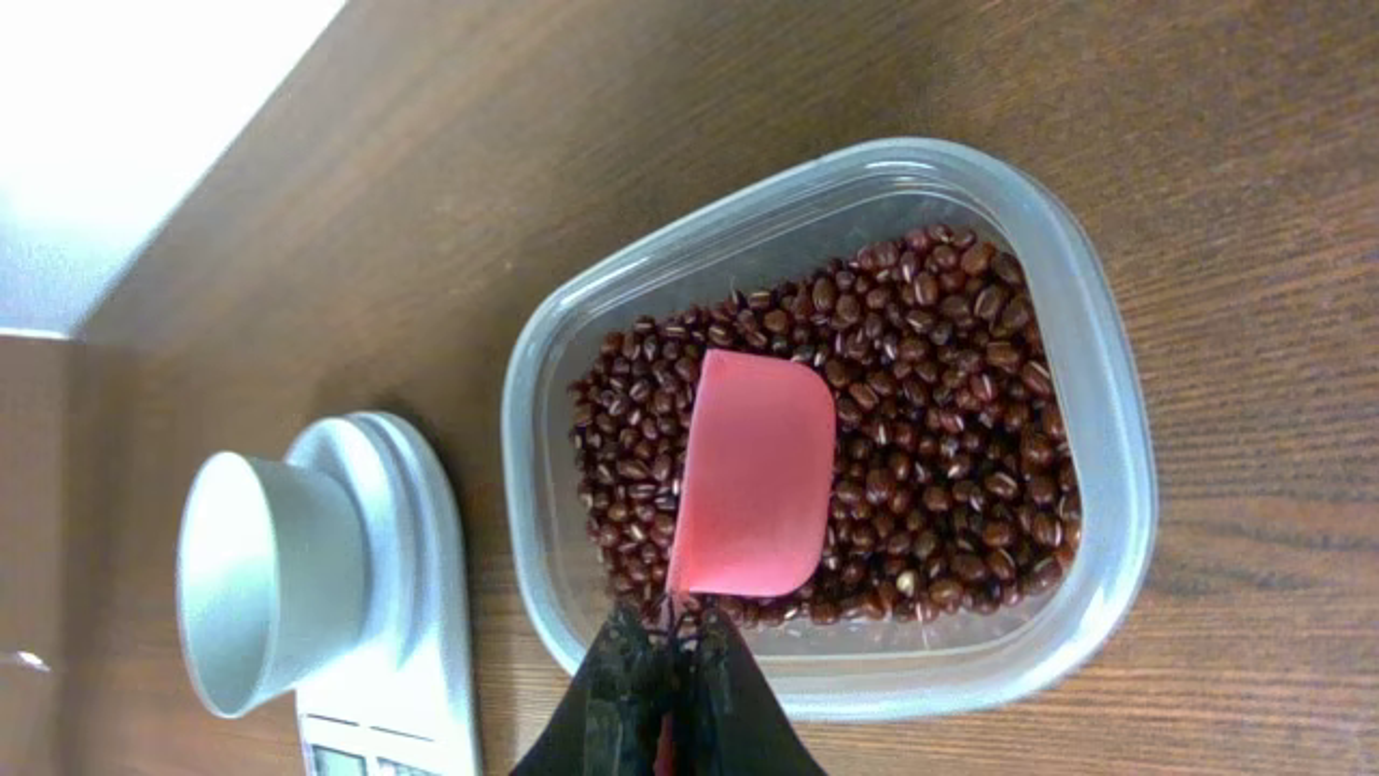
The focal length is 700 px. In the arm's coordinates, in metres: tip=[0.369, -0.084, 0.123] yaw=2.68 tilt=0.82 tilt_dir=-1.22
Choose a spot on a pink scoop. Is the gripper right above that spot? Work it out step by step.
Pink scoop: at (759, 462)
Going straight down, the gripper lands at: (918, 566)
Offset right in the picture ≈ 0.002 m
Offset up in the picture ≈ 0.025 m
Picture right, in the arm's axes = (cos(yaw), sin(yaw)) = (cos(2.68), sin(2.68)) = (-0.895, 0.445)
Picture up, in the arm's axes = (-sin(yaw), cos(yaw)) = (-0.445, -0.895)
Move = offset right * picture right + offset up * picture up = 0.002 * (-0.895, 0.445) + 0.025 * (-0.445, -0.895) = (-0.013, -0.021) m
New position = tip + move = (0.369, -0.084) + (-0.013, -0.021) = (0.356, -0.105) m
Distance to move = sqrt((-0.013)^2 + (-0.021)^2) = 0.025 m
Lined up (within 0.02 m)? 0.025 >= 0.02, so no
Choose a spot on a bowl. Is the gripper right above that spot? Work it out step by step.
Bowl: at (858, 671)
Going straight down, the gripper lands at: (918, 566)
Offset right in the picture ≈ -0.004 m
Offset up in the picture ≈ -0.019 m
Picture right, in the arm's axes = (cos(yaw), sin(yaw)) = (cos(2.68), sin(2.68)) = (-0.895, 0.445)
Picture up, in the arm's axes = (-sin(yaw), cos(yaw)) = (-0.445, -0.895)
Move = offset right * picture right + offset up * picture up = -0.004 * (-0.895, 0.445) + (-0.019) * (-0.445, -0.895) = (0.012, 0.015) m
New position = tip + move = (0.369, -0.084) + (0.012, 0.015) = (0.381, -0.069) m
Distance to move = sqrt(0.012^2 + 0.015^2) = 0.019 m
Lined up (within 0.02 m)? 0.019 < 0.02, so yes
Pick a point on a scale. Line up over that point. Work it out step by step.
Scale: at (384, 701)
Going straight down, the gripper lands at: (918, 566)
Offset right in the picture ≈ -0.277 m
Offset up in the picture ≈ -0.097 m
Picture right, in the arm's axes = (cos(yaw), sin(yaw)) = (cos(2.68), sin(2.68)) = (-0.895, 0.445)
Picture up, in the arm's axes = (-sin(yaw), cos(yaw)) = (-0.445, -0.895)
Move = offset right * picture right + offset up * picture up = -0.277 * (-0.895, 0.445) + (-0.097) * (-0.445, -0.895) = (0.291, -0.036) m
New position = tip + move = (0.369, -0.084) + (0.291, -0.036) = (0.660, -0.120) m
Distance to move = sqrt(0.291^2 + (-0.036)^2) = 0.293 m
Lined up before moving (within 0.02 m)? 0.293 >= 0.02, so no
